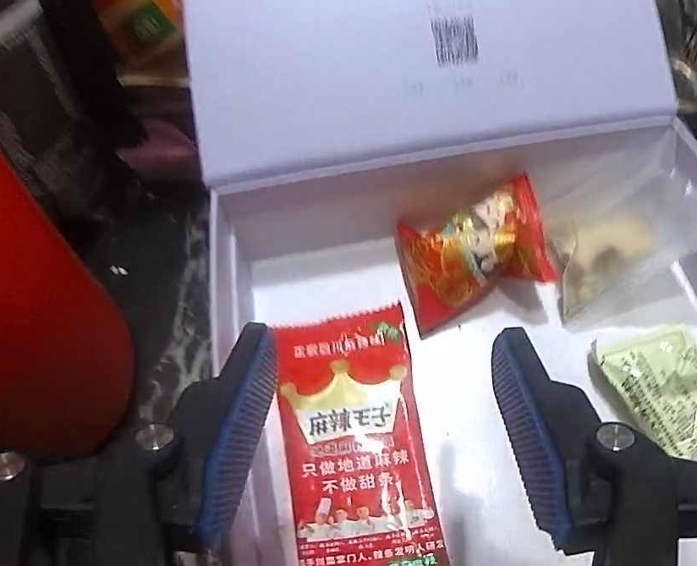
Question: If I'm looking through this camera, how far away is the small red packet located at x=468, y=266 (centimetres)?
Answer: Its depth is about 20.9cm.

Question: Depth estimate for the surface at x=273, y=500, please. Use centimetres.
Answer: Around 19.0cm.

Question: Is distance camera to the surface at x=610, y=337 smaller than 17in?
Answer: Yes.

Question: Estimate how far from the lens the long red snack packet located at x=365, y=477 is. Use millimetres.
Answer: Roughly 188mm from the viewpoint.

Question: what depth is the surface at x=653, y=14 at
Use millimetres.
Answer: That's 196mm.

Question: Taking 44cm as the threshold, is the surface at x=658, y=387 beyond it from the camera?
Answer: No.

